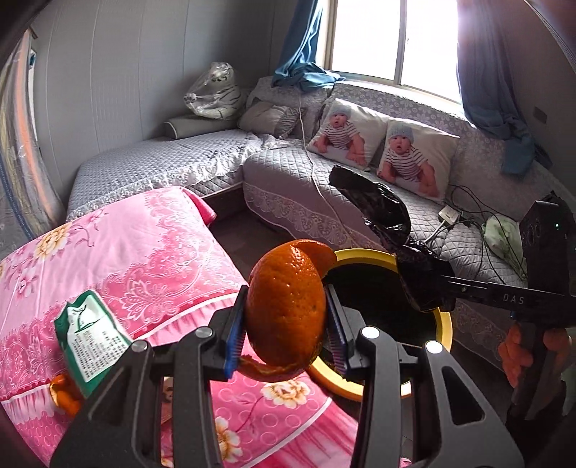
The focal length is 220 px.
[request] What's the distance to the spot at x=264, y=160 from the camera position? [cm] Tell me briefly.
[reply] Seen from the camera, the spot at x=264, y=160 lies at a depth of 103.1cm.
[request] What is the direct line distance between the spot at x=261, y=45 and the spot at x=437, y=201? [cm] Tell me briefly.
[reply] The estimated distance from the spot at x=437, y=201 to the spot at x=261, y=45 is 213.0cm.
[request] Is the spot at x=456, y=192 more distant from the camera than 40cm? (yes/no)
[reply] yes
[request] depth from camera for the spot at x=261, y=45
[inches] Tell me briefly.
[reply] From where the picture was taken, the spot at x=261, y=45 is about 63.6in away.
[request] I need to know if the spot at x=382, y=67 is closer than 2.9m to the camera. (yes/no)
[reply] yes
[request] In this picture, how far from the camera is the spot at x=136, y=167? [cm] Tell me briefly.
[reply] The spot at x=136, y=167 lies at roughly 91.0cm from the camera.
